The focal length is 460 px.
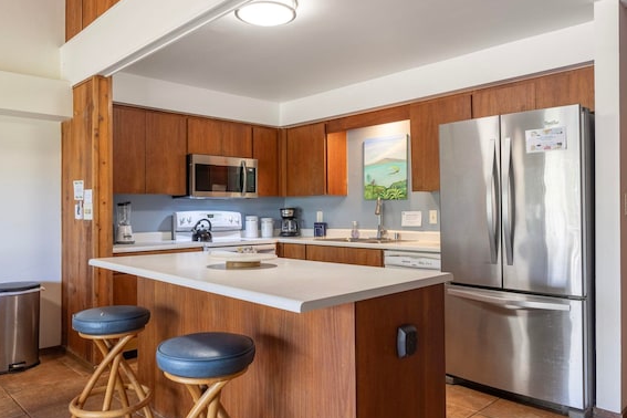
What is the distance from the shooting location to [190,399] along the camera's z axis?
2.37m

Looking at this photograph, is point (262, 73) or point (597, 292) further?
point (262, 73)

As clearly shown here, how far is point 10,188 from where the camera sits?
360cm

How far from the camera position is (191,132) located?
175 inches

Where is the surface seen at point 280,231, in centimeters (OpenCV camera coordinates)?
(-39, 27, 543)

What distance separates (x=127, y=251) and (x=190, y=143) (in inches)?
51.9

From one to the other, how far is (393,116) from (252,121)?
5.20ft

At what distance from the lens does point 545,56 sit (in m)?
3.13

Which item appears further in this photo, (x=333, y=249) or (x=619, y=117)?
(x=333, y=249)

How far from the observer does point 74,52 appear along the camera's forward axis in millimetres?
3599

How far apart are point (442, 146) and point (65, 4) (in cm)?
326

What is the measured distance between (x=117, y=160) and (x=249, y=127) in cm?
148

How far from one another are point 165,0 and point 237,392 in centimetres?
214

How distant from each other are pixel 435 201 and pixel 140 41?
2708mm

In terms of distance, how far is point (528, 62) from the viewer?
3.22 meters

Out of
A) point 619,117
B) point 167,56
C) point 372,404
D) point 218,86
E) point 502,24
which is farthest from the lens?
point 218,86

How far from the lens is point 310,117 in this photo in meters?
4.87

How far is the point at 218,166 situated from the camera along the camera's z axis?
456 cm

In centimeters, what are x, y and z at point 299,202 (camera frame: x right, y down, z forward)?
(-17, -7, 545)

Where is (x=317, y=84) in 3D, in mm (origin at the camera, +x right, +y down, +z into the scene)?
(43, -1210, 4447)

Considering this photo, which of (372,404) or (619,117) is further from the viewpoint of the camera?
(619,117)

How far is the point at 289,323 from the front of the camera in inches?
73.1

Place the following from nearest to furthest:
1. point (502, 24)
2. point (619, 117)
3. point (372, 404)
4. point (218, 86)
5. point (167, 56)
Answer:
point (372, 404)
point (619, 117)
point (502, 24)
point (167, 56)
point (218, 86)
